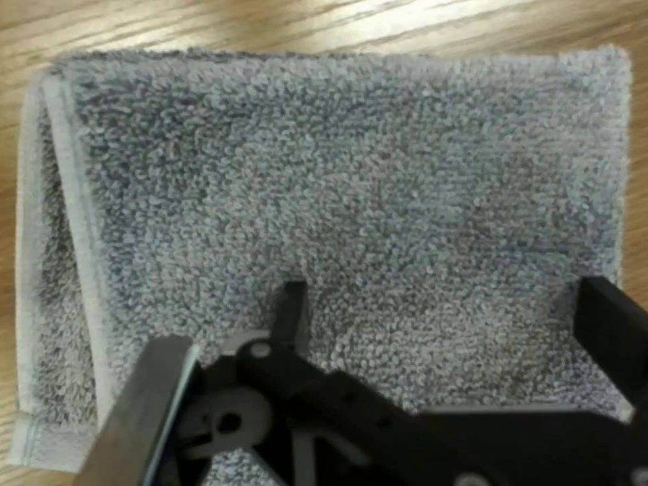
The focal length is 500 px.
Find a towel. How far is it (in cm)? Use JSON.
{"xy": [403, 179], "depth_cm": 15.2}
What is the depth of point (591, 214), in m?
0.159
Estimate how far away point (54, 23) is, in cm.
15.4
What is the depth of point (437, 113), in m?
0.149
